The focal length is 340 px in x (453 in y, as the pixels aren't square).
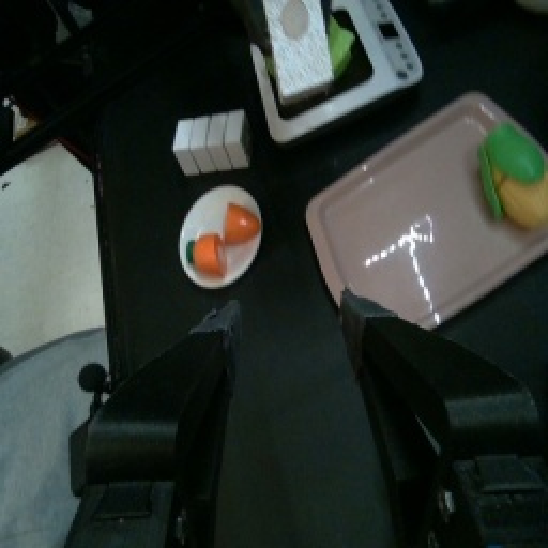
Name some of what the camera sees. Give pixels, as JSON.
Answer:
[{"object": "pink tray", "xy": [418, 215]}]

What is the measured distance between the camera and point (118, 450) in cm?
5.8

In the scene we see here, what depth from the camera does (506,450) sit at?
0.192 feet

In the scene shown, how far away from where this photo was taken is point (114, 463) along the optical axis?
0.058 metres
